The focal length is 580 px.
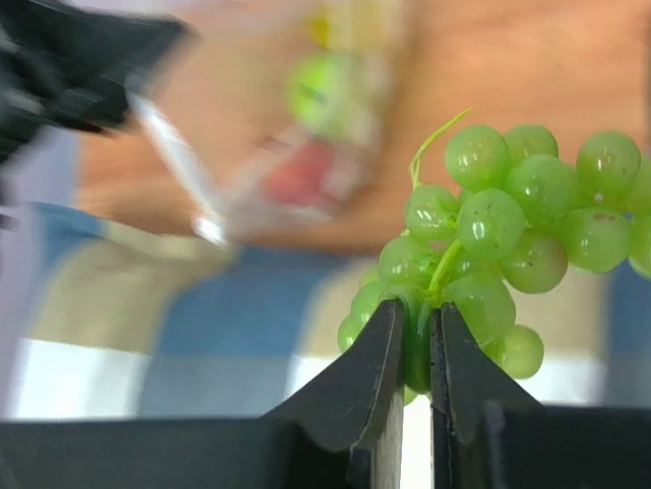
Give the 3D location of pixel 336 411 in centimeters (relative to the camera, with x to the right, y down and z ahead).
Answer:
(0.2, 2.4, 8.2)

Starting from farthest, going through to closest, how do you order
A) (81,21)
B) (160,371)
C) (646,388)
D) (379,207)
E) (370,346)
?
(379,207), (160,371), (81,21), (646,388), (370,346)

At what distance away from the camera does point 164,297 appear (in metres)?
0.55

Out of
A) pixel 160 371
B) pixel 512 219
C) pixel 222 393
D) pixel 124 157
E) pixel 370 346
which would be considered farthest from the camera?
pixel 124 157

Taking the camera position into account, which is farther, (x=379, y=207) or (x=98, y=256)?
(x=98, y=256)

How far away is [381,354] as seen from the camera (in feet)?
0.35

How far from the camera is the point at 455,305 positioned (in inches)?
5.73

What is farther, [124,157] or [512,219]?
[124,157]

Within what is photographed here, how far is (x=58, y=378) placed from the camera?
1.926ft

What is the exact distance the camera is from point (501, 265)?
0.16 metres

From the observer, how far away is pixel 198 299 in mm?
511

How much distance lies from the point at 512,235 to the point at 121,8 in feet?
2.49

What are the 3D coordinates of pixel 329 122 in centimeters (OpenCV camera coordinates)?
(0.6, -10.4, 49.6)

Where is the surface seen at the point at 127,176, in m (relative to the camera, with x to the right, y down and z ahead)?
(-0.260, -0.090, 0.817)

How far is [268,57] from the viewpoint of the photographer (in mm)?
643

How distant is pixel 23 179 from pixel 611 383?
79.0cm

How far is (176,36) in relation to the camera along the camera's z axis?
0.37 meters

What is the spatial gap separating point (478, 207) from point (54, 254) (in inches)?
25.43

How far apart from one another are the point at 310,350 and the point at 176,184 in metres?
0.42

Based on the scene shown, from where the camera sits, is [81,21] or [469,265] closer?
[469,265]

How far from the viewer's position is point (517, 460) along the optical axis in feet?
0.10

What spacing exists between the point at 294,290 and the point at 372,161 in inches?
7.40

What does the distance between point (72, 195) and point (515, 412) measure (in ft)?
3.06
